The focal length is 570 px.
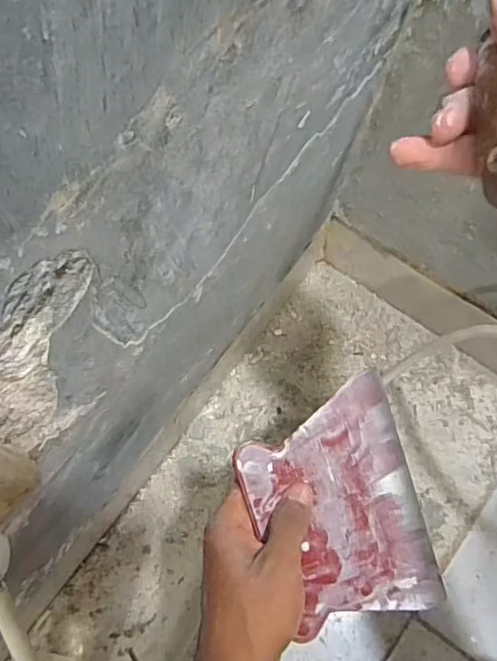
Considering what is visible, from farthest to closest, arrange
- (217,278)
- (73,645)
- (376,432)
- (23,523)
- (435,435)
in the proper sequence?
(435,435) > (73,645) > (376,432) > (217,278) > (23,523)

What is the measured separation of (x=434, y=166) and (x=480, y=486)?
0.418 metres

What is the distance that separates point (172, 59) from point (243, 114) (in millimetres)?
73

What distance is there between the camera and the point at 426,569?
404 millimetres

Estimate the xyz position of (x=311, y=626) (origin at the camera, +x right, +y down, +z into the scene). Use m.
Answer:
(0.041, 0.199, 0.367)

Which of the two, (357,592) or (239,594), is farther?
(357,592)

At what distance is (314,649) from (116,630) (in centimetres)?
18.7

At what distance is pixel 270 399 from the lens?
609 mm

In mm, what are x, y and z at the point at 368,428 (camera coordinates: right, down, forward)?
(83, 71, 402)

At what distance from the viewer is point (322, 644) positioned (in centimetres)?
51.5

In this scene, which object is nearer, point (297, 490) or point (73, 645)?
point (297, 490)

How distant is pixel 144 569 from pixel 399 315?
38.4 centimetres

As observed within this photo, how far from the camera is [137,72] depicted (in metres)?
0.174

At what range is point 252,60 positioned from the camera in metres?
0.234

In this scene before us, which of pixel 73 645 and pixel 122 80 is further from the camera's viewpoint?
pixel 73 645

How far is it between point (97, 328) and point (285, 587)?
0.627 ft

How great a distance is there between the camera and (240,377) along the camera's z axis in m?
0.616

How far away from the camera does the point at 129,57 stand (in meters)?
0.168

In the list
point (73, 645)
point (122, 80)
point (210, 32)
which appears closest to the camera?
point (122, 80)

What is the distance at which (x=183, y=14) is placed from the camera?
0.179 metres

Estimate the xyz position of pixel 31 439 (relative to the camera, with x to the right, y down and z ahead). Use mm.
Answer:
(-102, 52, 257)

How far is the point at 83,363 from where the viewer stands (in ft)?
0.857

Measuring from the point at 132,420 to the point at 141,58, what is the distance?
0.822 feet
